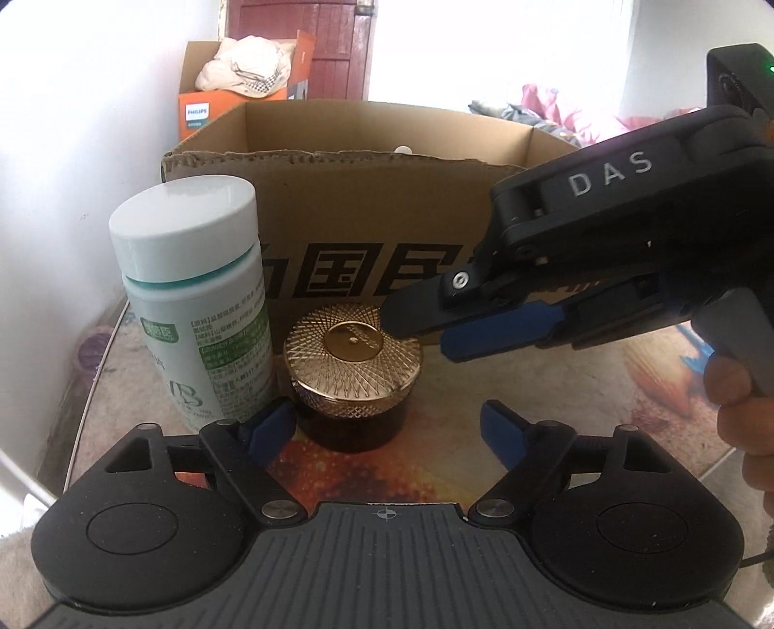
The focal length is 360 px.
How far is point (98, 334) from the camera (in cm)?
65.3
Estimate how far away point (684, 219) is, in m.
0.062
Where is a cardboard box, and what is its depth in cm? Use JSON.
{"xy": [356, 219], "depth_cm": 14.6}
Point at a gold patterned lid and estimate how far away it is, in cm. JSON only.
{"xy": [348, 367], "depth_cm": 13.1}
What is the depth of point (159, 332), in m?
0.098
